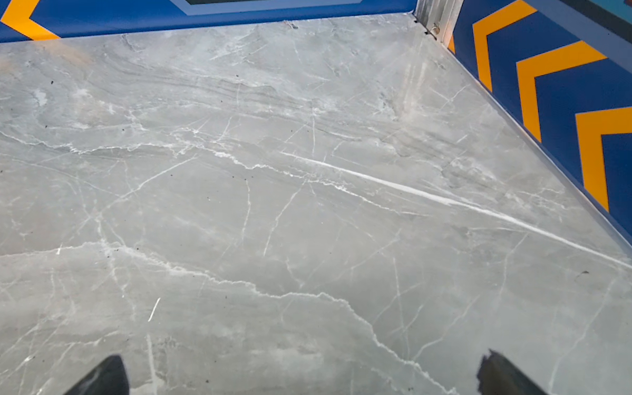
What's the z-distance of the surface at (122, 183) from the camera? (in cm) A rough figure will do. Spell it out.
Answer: Twenty-three centimetres
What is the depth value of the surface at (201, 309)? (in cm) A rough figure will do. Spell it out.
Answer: Eighteen centimetres
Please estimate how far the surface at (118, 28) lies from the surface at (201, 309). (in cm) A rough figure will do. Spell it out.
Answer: Thirty-four centimetres
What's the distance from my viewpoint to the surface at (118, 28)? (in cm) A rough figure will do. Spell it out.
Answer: Thirty-eight centimetres
